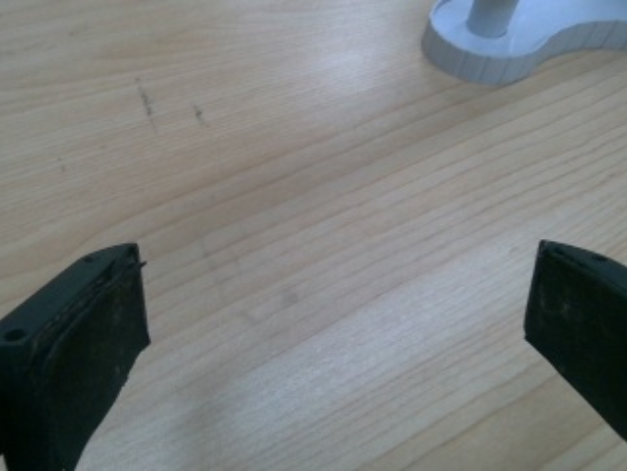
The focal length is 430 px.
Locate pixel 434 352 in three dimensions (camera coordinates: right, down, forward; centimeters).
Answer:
(4.0, 3.9, 14.4)

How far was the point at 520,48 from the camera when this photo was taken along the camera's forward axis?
21.1cm

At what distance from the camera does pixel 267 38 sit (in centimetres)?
23.1

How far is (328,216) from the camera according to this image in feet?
0.56

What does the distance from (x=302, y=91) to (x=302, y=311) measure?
0.11m

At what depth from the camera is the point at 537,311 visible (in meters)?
0.09

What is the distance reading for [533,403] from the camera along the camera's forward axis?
136 mm

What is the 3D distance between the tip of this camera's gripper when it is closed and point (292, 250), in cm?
5.0

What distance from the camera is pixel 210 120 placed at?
0.646 feet

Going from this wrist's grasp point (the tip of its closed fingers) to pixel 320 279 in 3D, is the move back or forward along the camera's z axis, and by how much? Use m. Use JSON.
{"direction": "forward", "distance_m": 0.042}

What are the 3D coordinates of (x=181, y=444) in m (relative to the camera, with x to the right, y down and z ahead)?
(-0.040, 0.063, 0.125)

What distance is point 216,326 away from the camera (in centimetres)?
14.5

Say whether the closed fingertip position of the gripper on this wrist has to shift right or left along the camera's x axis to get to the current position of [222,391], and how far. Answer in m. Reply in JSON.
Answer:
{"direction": "left", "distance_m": 0.032}

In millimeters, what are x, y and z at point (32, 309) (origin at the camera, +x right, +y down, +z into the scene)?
(-43, 11, 63)

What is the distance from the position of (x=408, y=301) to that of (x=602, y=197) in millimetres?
98

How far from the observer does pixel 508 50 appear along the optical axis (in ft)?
0.69

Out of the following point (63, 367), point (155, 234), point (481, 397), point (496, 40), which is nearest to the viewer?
point (63, 367)

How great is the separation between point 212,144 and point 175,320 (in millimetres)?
83

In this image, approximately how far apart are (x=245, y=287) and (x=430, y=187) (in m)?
0.09

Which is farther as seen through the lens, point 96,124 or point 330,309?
point 96,124

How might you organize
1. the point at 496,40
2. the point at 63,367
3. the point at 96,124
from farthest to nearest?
the point at 496,40, the point at 96,124, the point at 63,367

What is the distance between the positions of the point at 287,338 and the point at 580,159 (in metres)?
0.15

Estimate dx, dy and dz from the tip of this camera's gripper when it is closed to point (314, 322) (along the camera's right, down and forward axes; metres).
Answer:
(-0.003, 0.023, 0.033)

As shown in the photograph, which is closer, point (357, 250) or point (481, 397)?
point (481, 397)

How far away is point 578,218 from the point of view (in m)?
0.17

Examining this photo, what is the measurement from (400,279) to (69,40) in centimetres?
21.8
